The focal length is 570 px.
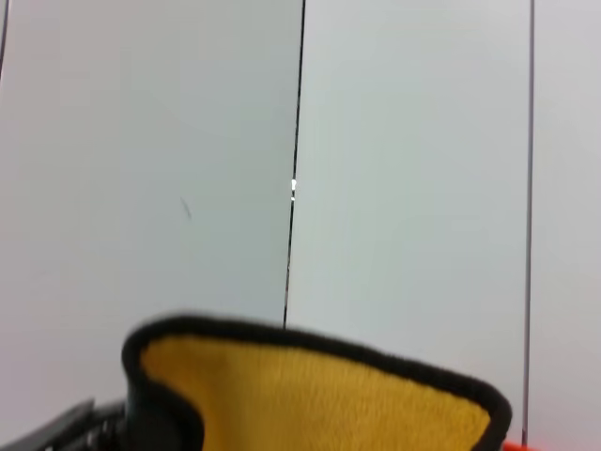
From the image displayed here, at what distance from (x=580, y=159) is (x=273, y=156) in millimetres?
369

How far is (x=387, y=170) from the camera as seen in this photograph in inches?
27.10

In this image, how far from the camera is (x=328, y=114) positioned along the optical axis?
2.418 feet

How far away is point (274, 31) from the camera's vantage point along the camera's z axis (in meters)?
0.78

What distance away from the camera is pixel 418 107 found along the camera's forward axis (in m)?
0.68

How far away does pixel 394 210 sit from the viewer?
2.226 feet

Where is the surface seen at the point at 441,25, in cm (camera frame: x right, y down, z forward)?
(15.8, -23.5, 67.1)

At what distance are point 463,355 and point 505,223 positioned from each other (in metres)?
0.15

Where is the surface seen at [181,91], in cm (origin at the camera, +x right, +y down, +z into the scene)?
(-16.2, -17.5, 73.9)

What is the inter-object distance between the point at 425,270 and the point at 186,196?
314 mm

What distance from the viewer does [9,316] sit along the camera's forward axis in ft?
2.16

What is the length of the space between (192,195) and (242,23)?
24.3cm

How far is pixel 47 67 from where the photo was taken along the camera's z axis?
0.69 metres

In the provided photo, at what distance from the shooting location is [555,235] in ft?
1.98

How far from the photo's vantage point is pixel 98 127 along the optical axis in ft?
2.32

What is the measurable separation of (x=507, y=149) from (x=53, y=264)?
537 mm

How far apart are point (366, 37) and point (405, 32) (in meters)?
0.05

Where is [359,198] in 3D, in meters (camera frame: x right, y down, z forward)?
(0.065, -0.035, 0.703)
